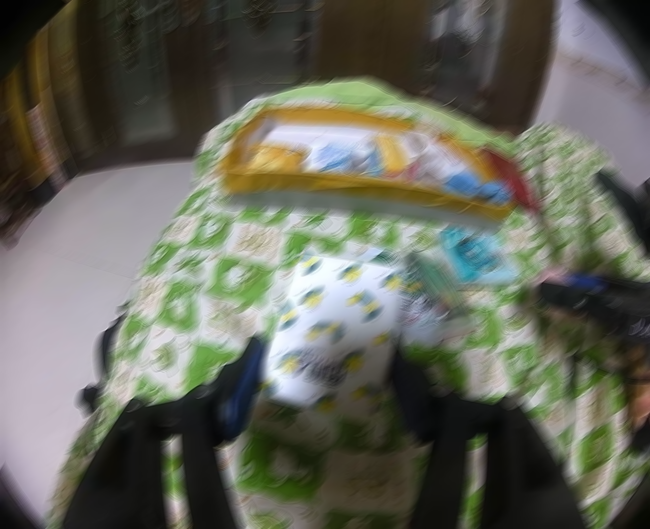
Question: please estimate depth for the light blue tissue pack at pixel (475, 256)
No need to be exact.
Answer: Looks like 188 millimetres.

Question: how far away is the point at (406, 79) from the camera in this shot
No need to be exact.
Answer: It's about 767 millimetres away.

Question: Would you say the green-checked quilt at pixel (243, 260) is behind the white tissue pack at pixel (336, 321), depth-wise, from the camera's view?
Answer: yes

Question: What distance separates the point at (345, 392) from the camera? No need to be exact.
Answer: 93 millimetres.

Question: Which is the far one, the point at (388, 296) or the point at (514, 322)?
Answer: Looks like the point at (514, 322).

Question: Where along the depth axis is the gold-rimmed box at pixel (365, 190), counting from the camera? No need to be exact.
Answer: I'd estimate 199 millimetres.

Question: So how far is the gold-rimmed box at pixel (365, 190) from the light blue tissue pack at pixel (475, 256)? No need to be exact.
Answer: It comes to 111 millimetres.

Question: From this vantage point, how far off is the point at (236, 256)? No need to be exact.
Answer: The camera is 185 millimetres from the point at (236, 256).

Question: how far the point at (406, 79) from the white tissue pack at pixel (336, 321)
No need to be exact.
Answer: Roughly 1119 millimetres in a straight line.

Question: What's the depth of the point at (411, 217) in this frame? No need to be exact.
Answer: I'd say 225 millimetres.

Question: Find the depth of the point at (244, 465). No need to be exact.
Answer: 99 millimetres.

